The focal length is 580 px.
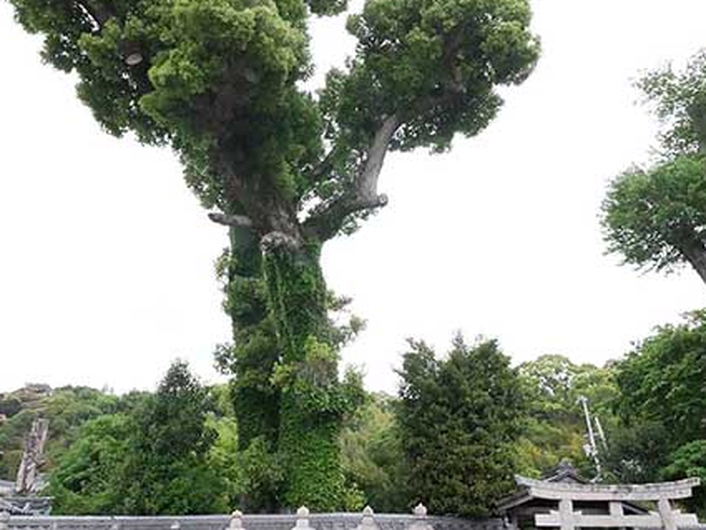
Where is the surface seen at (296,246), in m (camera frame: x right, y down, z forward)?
(-1.36, -0.50, 14.39)

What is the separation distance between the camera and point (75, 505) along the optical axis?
571 inches

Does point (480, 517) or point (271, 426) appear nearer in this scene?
point (480, 517)

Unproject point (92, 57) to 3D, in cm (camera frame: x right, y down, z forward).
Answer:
(-604, -488, 1350)

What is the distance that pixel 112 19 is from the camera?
13581 millimetres

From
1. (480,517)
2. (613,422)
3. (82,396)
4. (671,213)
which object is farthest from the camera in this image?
(82,396)

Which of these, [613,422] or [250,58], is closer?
[250,58]

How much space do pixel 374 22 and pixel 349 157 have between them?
3.94m

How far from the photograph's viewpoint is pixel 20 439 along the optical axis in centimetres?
4234

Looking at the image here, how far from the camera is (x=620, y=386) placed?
2073cm

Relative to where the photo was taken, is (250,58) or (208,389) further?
(208,389)

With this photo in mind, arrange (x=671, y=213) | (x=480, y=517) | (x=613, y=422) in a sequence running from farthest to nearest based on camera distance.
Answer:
(x=613, y=422) → (x=671, y=213) → (x=480, y=517)

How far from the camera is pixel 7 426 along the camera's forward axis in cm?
4367

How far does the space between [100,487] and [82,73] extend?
1066 cm

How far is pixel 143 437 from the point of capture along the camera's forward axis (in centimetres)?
1387

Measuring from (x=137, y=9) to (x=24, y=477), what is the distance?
22661 mm

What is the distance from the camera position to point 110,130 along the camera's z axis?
15.7 m

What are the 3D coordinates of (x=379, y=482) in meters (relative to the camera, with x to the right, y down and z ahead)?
(0.74, 5.59, 15.57)

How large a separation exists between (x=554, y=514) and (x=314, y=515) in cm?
411

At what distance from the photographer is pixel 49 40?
47.0ft

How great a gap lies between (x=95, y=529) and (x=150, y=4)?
35.7 feet

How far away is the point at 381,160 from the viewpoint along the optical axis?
1621 cm

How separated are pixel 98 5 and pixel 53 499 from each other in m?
12.4
